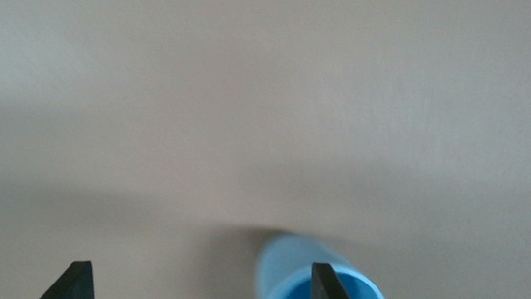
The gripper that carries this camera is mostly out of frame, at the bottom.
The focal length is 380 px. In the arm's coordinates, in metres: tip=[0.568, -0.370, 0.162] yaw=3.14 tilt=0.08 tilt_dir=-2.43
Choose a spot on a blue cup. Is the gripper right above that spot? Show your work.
Blue cup: at (286, 281)
Spot straight below the gripper: (202, 209)
Error right in the image ~ 0.052 m
Error up in the image ~ -0.027 m
Image right, in the arm's axes = (cos(yaw), sin(yaw)) = (cos(3.14), sin(3.14)) = (-1.000, 0.002)
Image up, in the arm's axes = (-sin(yaw), cos(yaw)) = (-0.002, -1.000)
Move = error right * image right + error up * image up = 0.052 * (-1.000, 0.002) + (-0.027) * (-0.002, -1.000) = (-0.052, 0.027) m
Target = tip + move = (0.568, -0.370) + (-0.052, 0.027) = (0.516, -0.343) m
Length of the move = sqrt((-0.052)**2 + 0.027**2) = 0.059 m
Lined up (within 0.02 m)? 0.059 >= 0.02, so no
